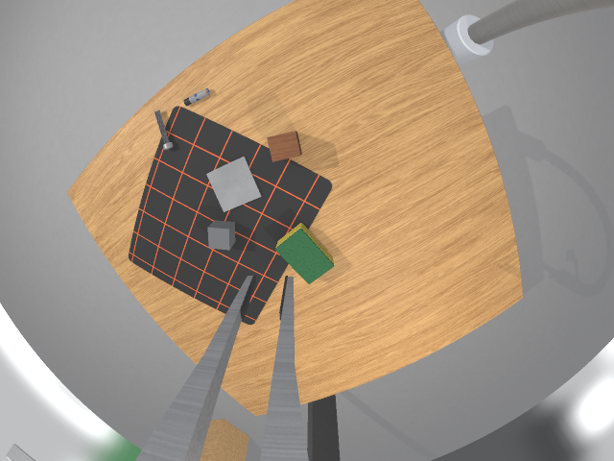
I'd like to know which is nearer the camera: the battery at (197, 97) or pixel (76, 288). The battery at (197, 97) is closer to the camera.
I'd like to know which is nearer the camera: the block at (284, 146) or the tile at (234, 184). The block is closer to the camera.
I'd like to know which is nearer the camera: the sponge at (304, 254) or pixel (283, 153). Pixel (283, 153) is closer to the camera.
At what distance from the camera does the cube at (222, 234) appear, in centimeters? 47.7 cm, roughly.
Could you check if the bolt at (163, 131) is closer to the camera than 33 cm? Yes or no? no
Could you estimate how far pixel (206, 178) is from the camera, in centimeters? Close to 48.4 cm.
